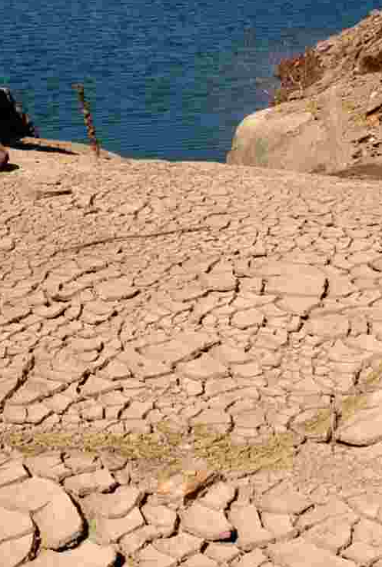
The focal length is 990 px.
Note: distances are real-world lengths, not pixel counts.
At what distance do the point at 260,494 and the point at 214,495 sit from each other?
0.14 meters

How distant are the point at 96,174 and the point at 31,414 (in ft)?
7.22

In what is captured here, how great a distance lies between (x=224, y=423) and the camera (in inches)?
133

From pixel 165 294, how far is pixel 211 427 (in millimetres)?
914

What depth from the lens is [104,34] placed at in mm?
19036

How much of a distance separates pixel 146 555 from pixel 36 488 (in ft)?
1.54

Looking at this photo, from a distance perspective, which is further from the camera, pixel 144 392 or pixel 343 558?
pixel 144 392

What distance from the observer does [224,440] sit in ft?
10.8

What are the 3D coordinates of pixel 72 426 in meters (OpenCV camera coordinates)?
(-0.41, 0.49, 3.39)

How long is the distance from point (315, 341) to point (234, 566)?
124cm

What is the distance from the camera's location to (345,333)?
3858 millimetres

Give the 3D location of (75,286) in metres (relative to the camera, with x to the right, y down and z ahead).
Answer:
(-0.49, 0.01, 4.19)

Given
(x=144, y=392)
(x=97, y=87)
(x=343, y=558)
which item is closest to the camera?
(x=343, y=558)

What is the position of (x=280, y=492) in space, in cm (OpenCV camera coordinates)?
(27, 64, 306)

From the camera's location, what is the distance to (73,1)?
23.3 m

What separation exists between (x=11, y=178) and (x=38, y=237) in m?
0.74

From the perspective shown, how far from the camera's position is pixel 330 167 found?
324 inches

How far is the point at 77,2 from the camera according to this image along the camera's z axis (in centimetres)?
2320

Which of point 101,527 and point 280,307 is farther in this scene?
point 280,307

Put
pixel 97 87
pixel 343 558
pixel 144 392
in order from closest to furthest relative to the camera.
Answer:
pixel 343 558
pixel 144 392
pixel 97 87

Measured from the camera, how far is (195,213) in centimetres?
485

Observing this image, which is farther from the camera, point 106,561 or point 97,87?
point 97,87

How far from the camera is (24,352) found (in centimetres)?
377
